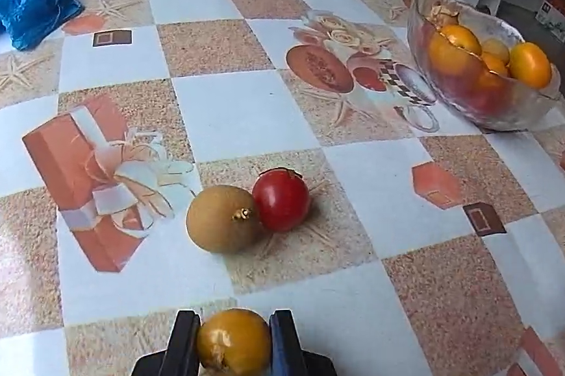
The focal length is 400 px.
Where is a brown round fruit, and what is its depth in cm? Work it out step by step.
Position in the image: (222, 220)
Endpoints: (187, 230), (255, 208)
Apparent size = √((255 - 187)² + (230 - 208)²) = 71 px
True size ≈ 2.6 cm
Distance from the camera = focal length · true size / apparent size = 400 · 2.6 / 71 = 14.6 cm
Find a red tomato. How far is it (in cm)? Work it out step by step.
Position in the image: (280, 190)
Endpoints: (272, 169), (292, 227)
Apparent size = √((292 - 272)² + (227 - 169)²) = 61 px
True size ≈ 2.4 cm
Distance from the camera = focal length · true size / apparent size = 400 · 2.4 / 61 = 15.7 cm
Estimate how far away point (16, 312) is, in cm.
13.1
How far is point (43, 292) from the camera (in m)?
0.136
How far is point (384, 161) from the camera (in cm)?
19.6
